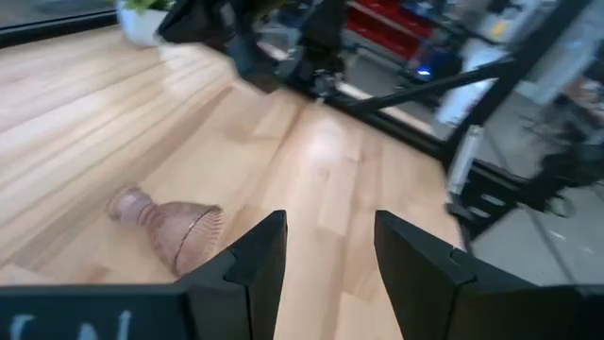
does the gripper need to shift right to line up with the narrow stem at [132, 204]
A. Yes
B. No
B.
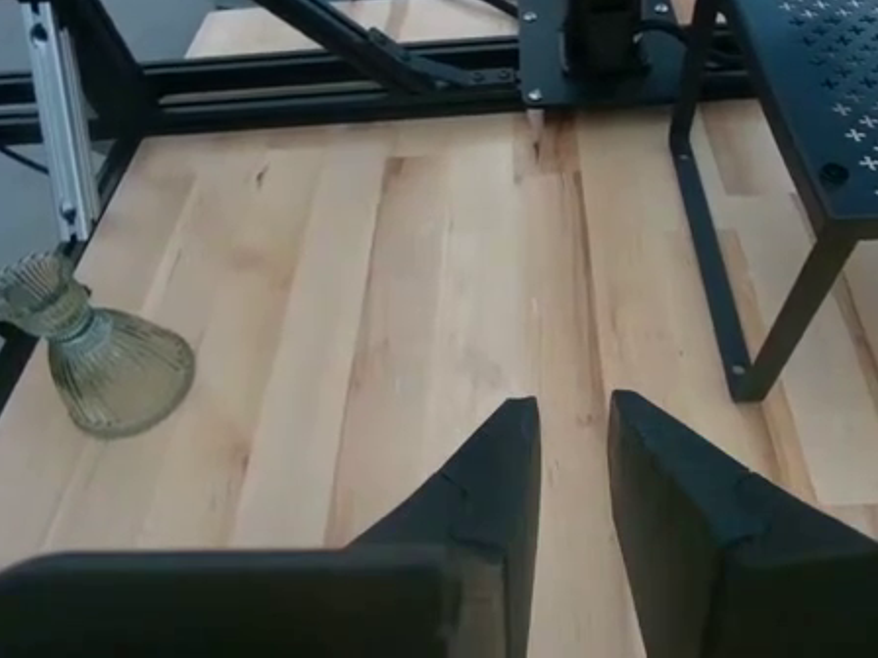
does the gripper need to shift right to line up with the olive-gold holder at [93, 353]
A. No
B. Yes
A.
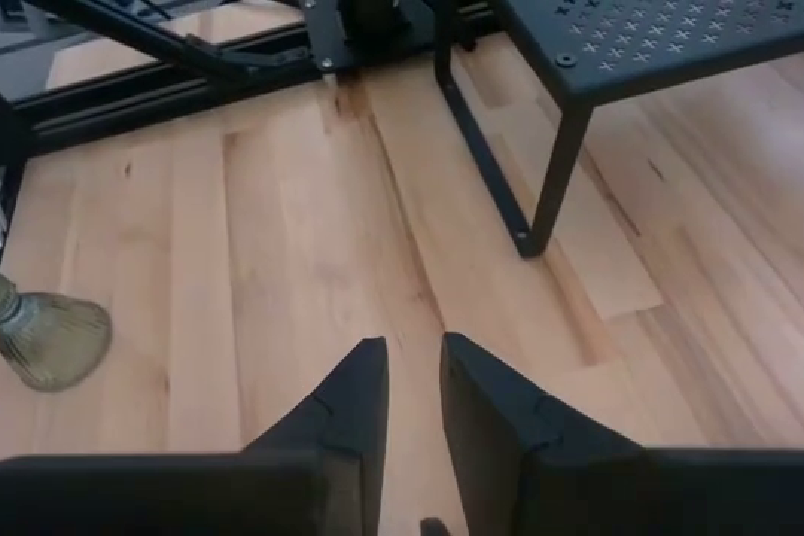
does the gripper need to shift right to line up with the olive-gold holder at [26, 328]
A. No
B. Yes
A.
